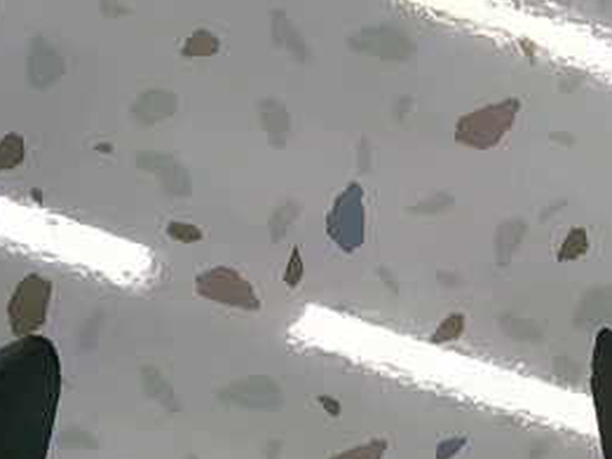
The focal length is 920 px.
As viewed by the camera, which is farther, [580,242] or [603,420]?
[580,242]

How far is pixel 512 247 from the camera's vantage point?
0.291m

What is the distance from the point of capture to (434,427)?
0.989ft

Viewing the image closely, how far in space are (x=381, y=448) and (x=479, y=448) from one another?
0.108 feet

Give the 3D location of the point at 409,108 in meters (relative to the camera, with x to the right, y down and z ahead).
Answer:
(0.032, -0.038, 0.282)

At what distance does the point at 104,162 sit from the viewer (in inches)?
11.20

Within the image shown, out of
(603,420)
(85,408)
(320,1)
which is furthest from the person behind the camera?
(85,408)

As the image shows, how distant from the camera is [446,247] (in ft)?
0.953

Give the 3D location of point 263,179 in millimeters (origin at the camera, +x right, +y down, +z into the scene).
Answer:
(-13, -16, 286)

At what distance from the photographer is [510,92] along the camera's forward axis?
281 mm

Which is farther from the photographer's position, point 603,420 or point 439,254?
point 439,254

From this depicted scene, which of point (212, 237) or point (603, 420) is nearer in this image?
point (603, 420)

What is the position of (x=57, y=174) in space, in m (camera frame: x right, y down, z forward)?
(-0.075, -0.017, 0.285)

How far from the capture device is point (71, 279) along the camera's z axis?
29.1cm

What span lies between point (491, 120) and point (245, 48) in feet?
0.261

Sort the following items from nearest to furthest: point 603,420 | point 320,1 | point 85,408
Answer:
point 603,420 < point 320,1 < point 85,408

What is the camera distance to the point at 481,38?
0.279 m

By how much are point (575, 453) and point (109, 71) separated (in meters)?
0.195

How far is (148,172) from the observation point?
11.23 inches

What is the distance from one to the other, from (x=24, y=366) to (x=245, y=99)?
0.515ft

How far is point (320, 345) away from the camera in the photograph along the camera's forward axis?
0.296m

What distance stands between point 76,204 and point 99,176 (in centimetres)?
1.1

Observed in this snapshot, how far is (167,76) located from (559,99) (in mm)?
122
